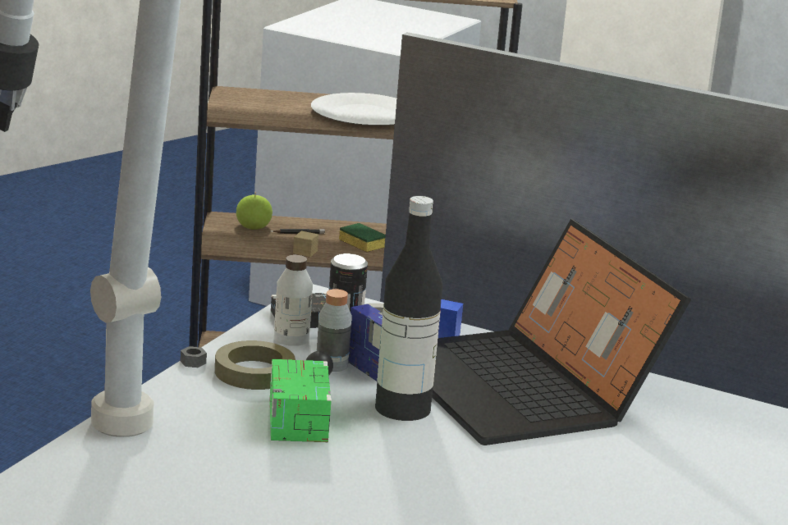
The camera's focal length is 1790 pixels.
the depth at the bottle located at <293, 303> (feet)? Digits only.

8.5

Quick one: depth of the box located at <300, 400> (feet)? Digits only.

7.5

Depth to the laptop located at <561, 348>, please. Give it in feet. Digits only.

8.4

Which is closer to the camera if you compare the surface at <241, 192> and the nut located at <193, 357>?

nut located at <193, 357>

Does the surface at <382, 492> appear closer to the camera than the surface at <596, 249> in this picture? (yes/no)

Yes

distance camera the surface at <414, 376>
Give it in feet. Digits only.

7.8

